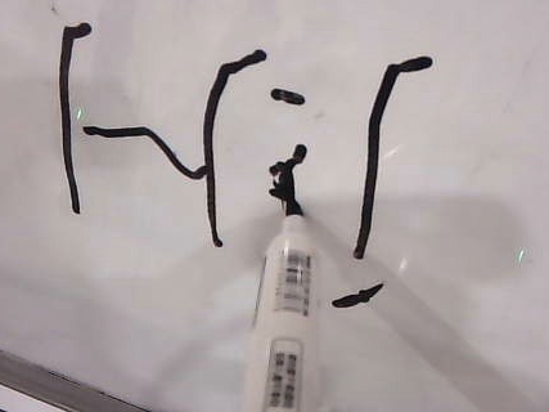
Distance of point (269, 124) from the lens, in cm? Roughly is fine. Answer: Point (269, 124) sits about 17 centimetres away.
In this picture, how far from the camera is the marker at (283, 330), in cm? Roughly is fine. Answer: Around 12 centimetres.
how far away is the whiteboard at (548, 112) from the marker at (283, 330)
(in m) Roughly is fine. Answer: 0.08 metres
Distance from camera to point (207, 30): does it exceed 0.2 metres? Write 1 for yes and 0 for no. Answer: 0
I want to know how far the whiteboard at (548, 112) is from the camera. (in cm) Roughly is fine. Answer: Estimated at 14 centimetres.
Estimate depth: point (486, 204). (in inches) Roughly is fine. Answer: Around 6 inches.
